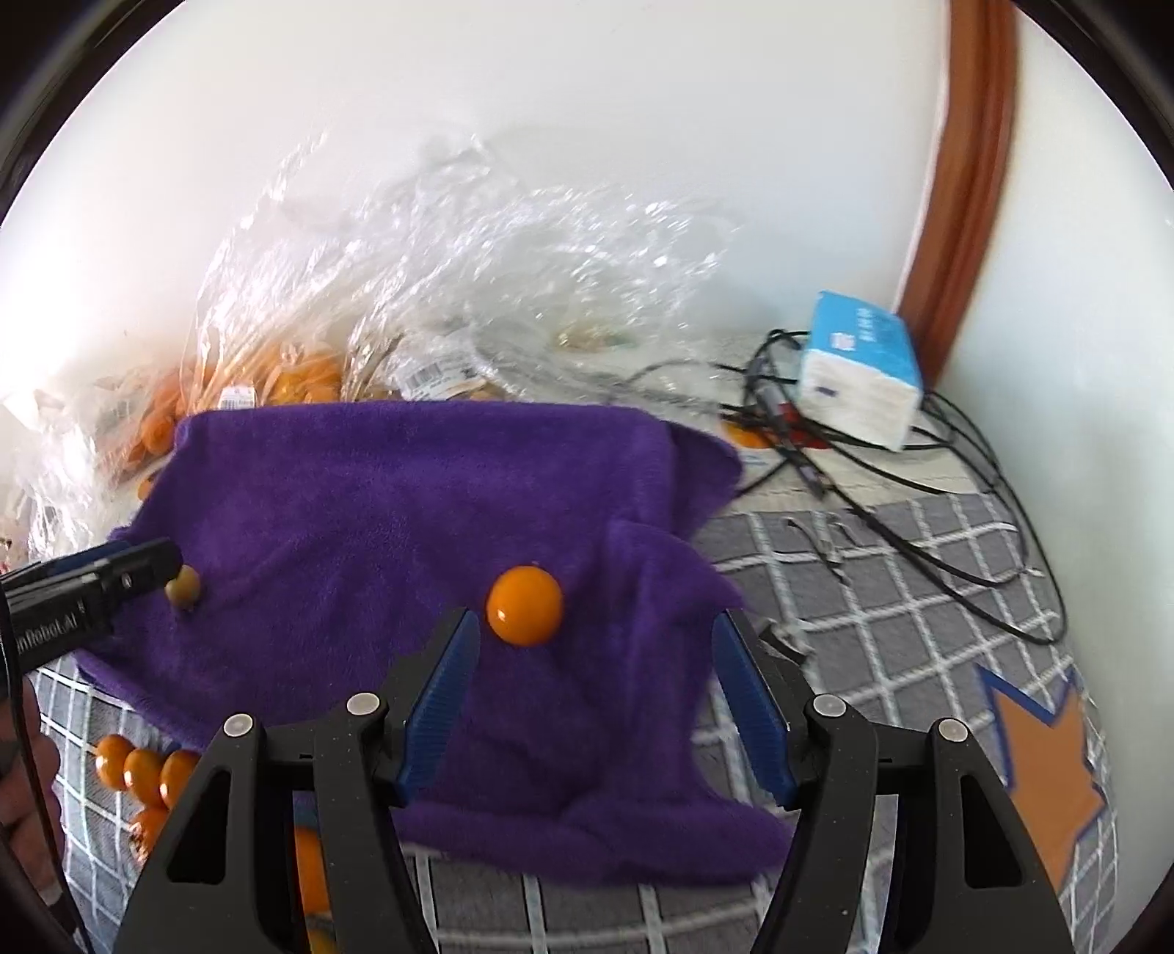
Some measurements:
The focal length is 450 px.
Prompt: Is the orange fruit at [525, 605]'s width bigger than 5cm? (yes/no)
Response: no

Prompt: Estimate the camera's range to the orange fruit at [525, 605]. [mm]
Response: roughly 172mm

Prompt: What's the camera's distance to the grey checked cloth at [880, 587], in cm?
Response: roughly 20.7cm

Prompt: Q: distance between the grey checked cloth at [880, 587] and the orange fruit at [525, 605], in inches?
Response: roughly 7.3in

